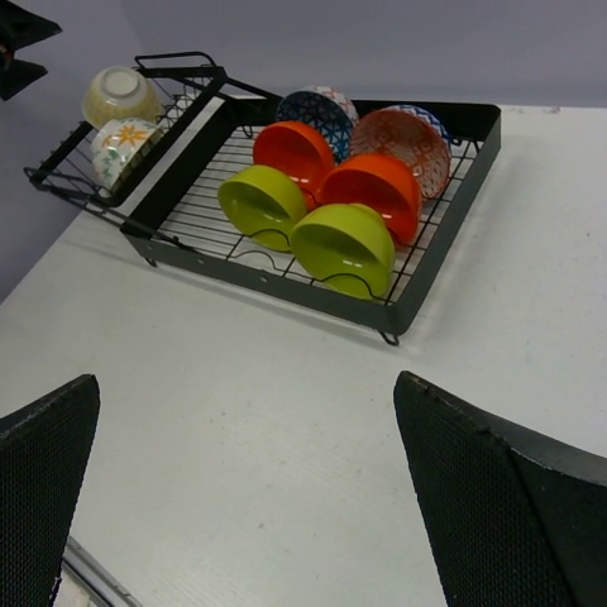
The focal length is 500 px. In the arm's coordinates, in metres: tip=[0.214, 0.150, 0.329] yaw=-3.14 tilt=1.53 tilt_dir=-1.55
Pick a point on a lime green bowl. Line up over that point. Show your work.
Lime green bowl: at (330, 234)
Going straight down, the gripper lands at: (408, 563)
Error right in the picture: about -0.012 m
Error up in the picture: about 0.283 m
Picture right, in the arm's axes = (cos(yaw), sin(yaw)) = (cos(-3.14), sin(-3.14)) = (-1.000, -0.002)
Picture up, in the arm's axes = (-sin(yaw), cos(yaw)) = (0.002, -1.000)
Move = error right * picture right + error up * picture up = -0.012 * (-1.000, -0.002) + 0.283 * (0.002, -1.000) = (0.013, -0.283) m
New position = tip + move = (0.214, 0.150) + (0.013, -0.283) = (0.227, -0.133) m
Distance to move = sqrt(0.013^2 + (-0.283)^2) = 0.283 m
Lined up before moving (within 0.02 m)? 0.283 >= 0.02, so no
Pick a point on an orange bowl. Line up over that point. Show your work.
Orange bowl: at (377, 182)
Going straight down, the gripper lands at: (408, 563)
Error right in the picture: about 0.044 m (measured in the arm's xy plane; from this camera angle, the point appears left of the landing spot)
Error up in the picture: about 0.319 m
Picture right, in the arm's axes = (cos(yaw), sin(yaw)) = (cos(-3.14), sin(-3.14)) = (-1.000, -0.002)
Picture up, in the arm's axes = (-sin(yaw), cos(yaw)) = (0.002, -1.000)
Move = error right * picture right + error up * picture up = 0.044 * (-1.000, -0.002) + 0.319 * (0.002, -1.000) = (-0.043, -0.319) m
New position = tip + move = (0.214, 0.150) + (-0.043, -0.319) = (0.171, -0.169) m
Distance to move = sqrt((-0.043)^2 + (-0.319)^2) = 0.322 m
Lined up before moving (within 0.02 m)? 0.322 >= 0.02, so no
